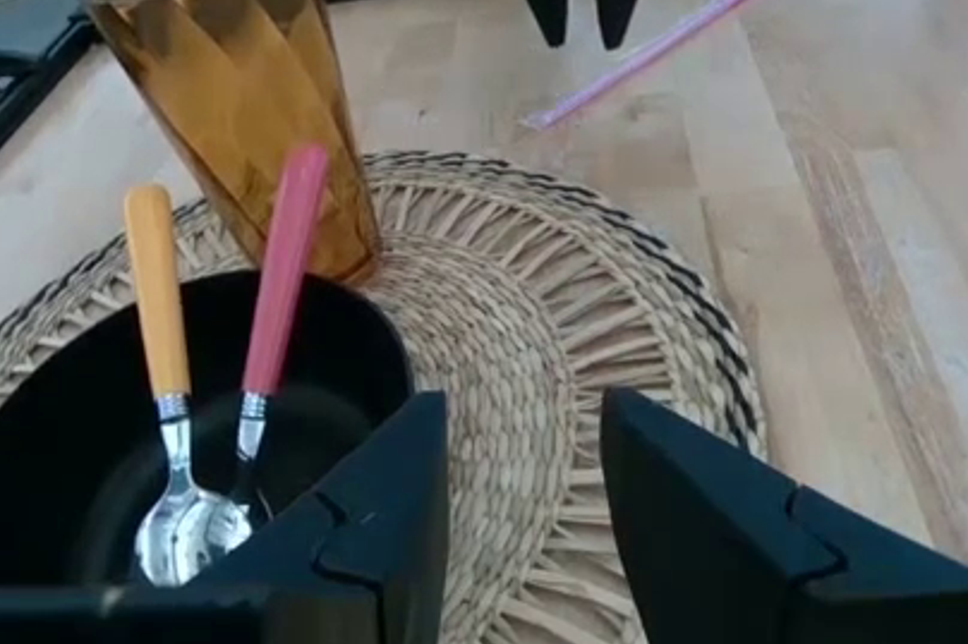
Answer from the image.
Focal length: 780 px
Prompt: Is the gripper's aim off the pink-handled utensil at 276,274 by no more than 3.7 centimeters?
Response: Nope

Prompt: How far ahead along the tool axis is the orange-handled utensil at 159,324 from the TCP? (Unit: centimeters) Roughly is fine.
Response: 17 centimeters

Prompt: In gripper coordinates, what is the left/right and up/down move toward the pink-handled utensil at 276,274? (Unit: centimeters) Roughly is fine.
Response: 7 centimeters left / 4 centimeters down

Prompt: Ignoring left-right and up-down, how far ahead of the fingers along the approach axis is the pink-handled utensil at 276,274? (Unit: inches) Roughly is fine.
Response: 7 inches

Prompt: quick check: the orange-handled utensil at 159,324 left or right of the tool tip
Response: Left

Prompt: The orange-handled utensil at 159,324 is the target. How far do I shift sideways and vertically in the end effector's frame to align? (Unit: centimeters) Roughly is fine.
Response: 12 centimeters left / 6 centimeters down

